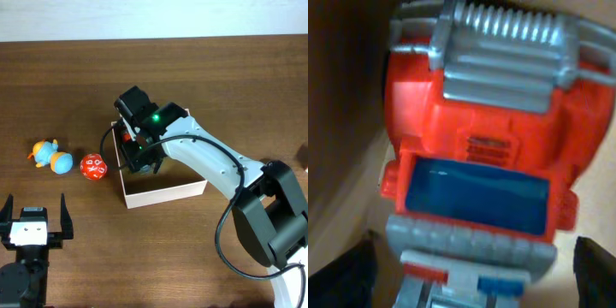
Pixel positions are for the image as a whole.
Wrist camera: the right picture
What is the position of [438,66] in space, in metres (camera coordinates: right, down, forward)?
(-0.005, -0.020, 0.064)

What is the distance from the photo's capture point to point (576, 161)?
0.229 ft

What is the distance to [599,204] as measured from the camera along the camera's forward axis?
14.4 centimetres

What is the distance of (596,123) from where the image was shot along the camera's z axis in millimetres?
66

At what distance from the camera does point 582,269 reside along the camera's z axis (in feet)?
0.288

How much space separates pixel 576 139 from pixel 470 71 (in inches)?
1.21

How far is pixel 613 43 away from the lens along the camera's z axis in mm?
70

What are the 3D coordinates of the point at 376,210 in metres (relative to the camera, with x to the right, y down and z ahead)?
(-0.047, 0.031, 0.155)

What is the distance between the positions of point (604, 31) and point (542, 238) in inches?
2.14

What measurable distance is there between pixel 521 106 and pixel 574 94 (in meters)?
0.014

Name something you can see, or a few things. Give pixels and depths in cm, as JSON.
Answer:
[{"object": "red toy vehicle", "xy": [496, 154], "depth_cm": 6.7}]

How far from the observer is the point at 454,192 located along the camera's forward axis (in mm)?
72

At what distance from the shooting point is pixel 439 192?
0.237 ft

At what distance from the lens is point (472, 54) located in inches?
2.51

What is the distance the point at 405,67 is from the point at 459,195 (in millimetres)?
34
